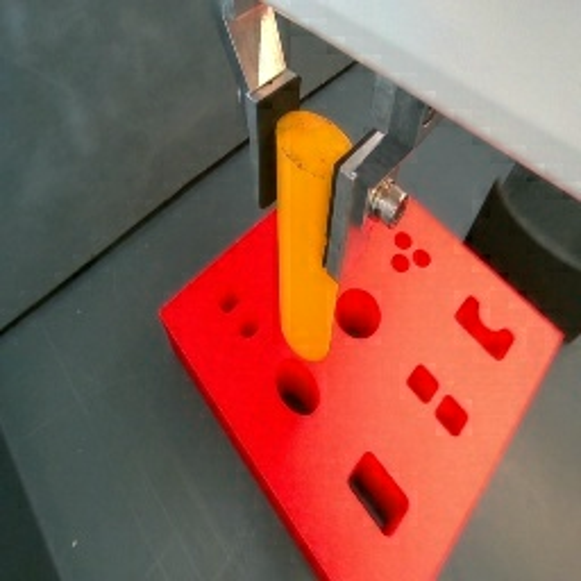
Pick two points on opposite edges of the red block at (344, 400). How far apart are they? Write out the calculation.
Actual span ~ 23.0 cm
Edge pixels: (256, 478), (490, 273)
Span in the image = sqrt((490 - 256)**2 + (478 - 273)**2) = 311 px
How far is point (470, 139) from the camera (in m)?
0.45
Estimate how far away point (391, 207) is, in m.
0.11
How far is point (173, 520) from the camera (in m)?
0.26
